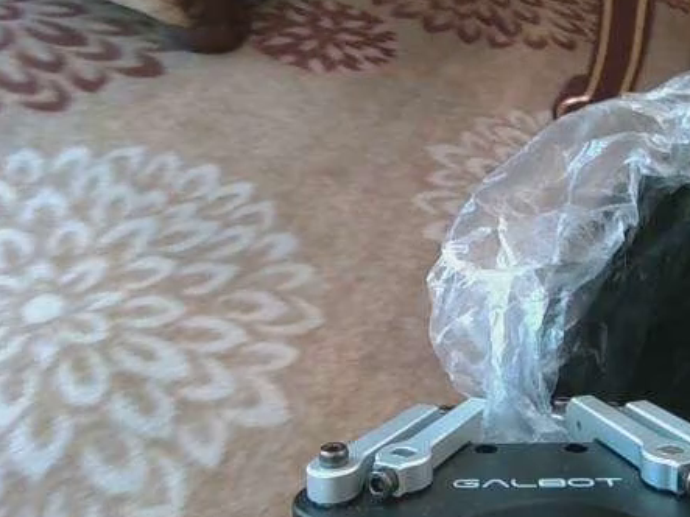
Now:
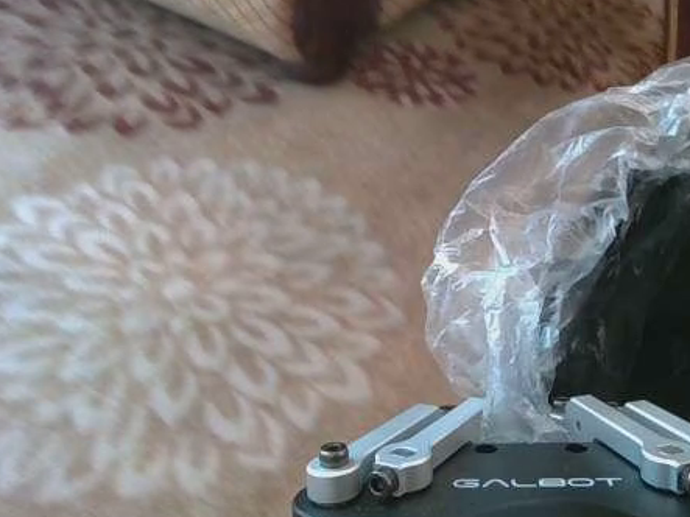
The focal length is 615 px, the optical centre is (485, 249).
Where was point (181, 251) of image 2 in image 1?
[46, 261]
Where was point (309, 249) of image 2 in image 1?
[207, 247]
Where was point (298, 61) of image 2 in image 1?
[181, 23]
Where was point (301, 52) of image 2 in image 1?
[184, 12]
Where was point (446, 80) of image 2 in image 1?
[361, 41]
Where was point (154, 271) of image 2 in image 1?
[12, 289]
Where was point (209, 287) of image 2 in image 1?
[84, 303]
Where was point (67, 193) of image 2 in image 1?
out of view
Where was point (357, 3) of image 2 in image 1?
out of view
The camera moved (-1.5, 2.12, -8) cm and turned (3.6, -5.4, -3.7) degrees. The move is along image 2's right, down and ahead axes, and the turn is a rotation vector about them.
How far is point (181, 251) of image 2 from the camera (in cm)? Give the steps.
In image 1: (46, 261)
Lens distortion: small
Without the rotation = (46, 261) rotated by (-3.6, 5.4, 3.7) degrees = (126, 273)
Disparity in x = 126 - 181 = -55 px
Pixels from centre = 126 - 485 = -359 px
Depth = (focal length × move right - pixels from centre × move ahead) / disparity = (615 × (-1.5) - (-359) × (-8)) / (-55) = (-922.5 - 2872) / (-55) = -3794.5 / (-55) = 69.0 cm
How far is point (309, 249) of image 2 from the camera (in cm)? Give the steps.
In image 1: (207, 247)
Lens distortion: small
Without the rotation = (207, 247) rotated by (-3.6, 5.4, 3.7) degrees = (273, 270)
Disparity in x = 273 - 309 = -36 px
Pixels from centre = 273 - 485 = -212 px
Depth = (focal length × move right - pixels from centre × move ahead) / disparity = (615 × (-1.5) - (-212) × (-8)) / (-36) = (-922.5 - 1696) / (-36) = -2618.5 / (-36) = 72.7 cm
